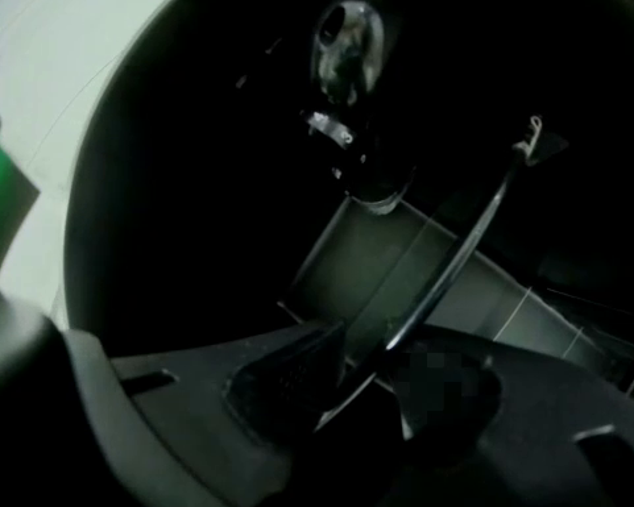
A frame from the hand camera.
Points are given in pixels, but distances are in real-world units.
Question: Calculate the distance from the spot at pixel x=311, y=260 to the spot at pixel x=390, y=232.
Answer: 5.5 inches

Question: Along the viewing direction, how far away is the spot at pixel x=390, y=232?
Answer: 11.1 inches

Question: How much more depth does the spot at pixel x=311, y=260 have than the spot at pixel x=356, y=379?
Answer: 9.8 inches

Question: quick q: the spot at pixel x=322, y=312 under 20 inches from the cam? Return a boolean.
Answer: true

Question: Estimate depth: the spot at pixel x=339, y=306.
Answer: 12.8 inches

Question: What's the camera's distance to the spot at pixel x=485, y=281?
Answer: 9.3 inches

